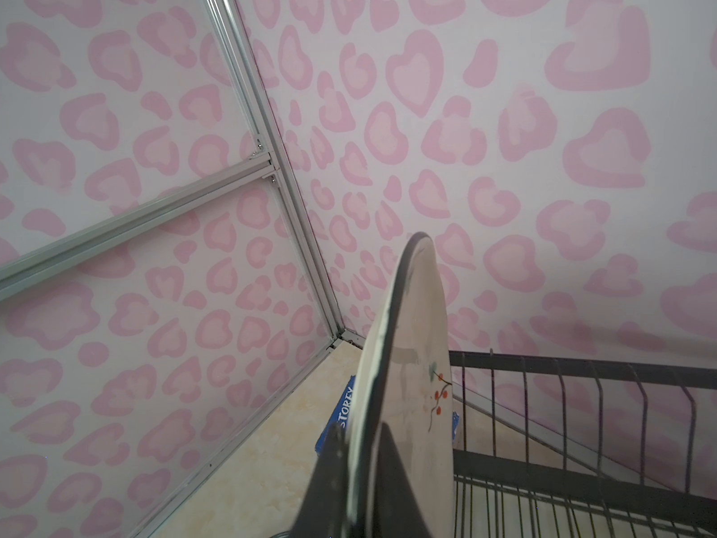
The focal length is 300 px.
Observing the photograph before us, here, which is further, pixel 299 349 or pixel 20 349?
pixel 299 349

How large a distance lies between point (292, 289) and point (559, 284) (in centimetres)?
48.9

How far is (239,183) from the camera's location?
49.9cm

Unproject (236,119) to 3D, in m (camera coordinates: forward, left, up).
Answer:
(0.509, 0.208, 0.237)

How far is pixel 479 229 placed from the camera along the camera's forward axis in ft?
1.224

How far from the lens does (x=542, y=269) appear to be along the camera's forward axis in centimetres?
34.5

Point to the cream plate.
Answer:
[412, 373]

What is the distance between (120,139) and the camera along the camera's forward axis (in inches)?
16.19

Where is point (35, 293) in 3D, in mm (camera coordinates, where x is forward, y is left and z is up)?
(381, 415, -30)

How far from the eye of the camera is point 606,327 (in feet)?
1.072

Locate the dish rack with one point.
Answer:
(635, 373)

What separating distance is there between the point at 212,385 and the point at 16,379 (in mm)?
259

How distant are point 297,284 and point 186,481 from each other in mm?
405

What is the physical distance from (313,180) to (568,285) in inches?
16.27

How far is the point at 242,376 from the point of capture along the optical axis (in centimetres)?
61.2

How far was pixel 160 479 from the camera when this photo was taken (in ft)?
1.743

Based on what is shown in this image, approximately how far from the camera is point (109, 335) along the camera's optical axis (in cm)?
44.4

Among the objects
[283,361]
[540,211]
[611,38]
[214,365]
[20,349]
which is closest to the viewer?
[611,38]

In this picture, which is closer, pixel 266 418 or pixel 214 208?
pixel 214 208
